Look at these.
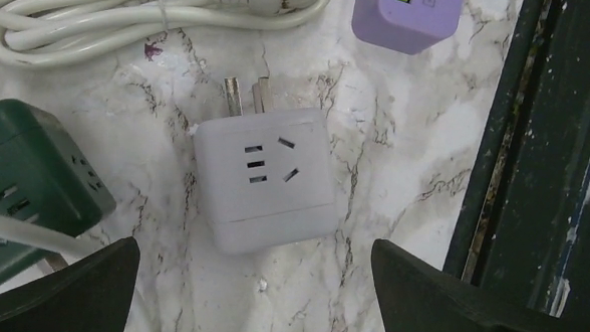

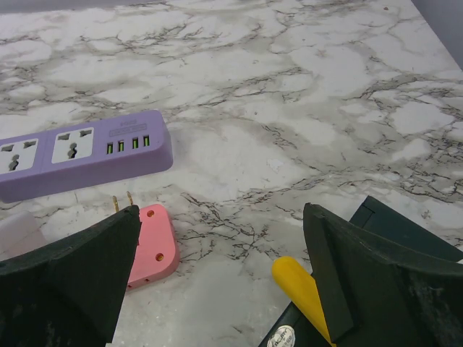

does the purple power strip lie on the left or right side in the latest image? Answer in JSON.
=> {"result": "left"}
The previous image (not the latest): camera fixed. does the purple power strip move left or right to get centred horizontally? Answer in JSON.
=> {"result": "left"}
